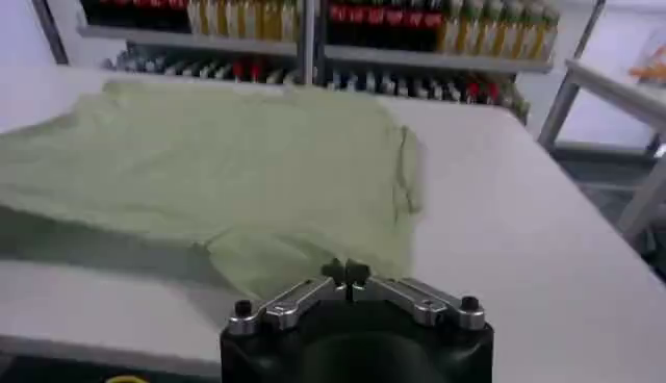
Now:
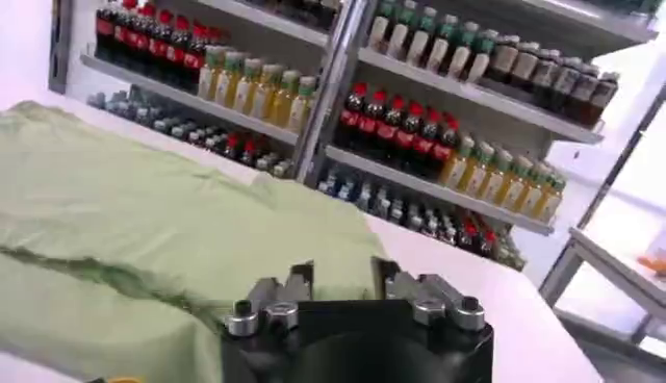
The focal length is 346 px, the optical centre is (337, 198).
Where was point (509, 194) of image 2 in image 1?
[505, 42]
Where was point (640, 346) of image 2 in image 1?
[656, 155]
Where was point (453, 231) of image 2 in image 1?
[458, 95]
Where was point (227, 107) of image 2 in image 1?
[222, 37]
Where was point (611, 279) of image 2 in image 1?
[602, 97]
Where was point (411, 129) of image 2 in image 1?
[399, 5]
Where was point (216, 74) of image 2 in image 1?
[203, 7]
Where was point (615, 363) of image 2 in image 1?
[632, 176]
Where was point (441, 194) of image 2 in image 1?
[441, 62]
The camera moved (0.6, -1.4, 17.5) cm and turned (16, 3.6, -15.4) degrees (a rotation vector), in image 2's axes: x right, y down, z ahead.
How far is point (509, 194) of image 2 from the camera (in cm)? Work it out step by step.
Match in image 1: (505, 42)
Lens distortion: small
With the camera's turn undone = (505, 42) rotated by (-16, -3.6, 15.4) degrees = (489, 191)
Shift in x = 489 - 509 = -20 px
Pixels from centre = 489 - 337 = 152 px
Depth = (focal length * move right - pixels from centre * move ahead) / shift = (346 * 0.6 - 152 * 17.5) / (-20) = (207.6 - 2660) / (-20) = -2452.4 / (-20) = 122.6 cm
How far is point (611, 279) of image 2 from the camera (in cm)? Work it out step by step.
Match in image 1: (602, 97)
Lens distortion: small
With the camera's turn undone = (602, 97) rotated by (-16, -3.6, 15.4) degrees = (570, 264)
Shift in x = 570 - 611 = -41 px
Pixels from centre = 570 - 337 = 233 px
Depth = (focal length * move right - pixels from centre * move ahead) / shift = (346 * 0.6 - 233 * 17.5) / (-41) = (207.6 - 4077.5) / (-41) = -3869.9 / (-41) = 94.4 cm
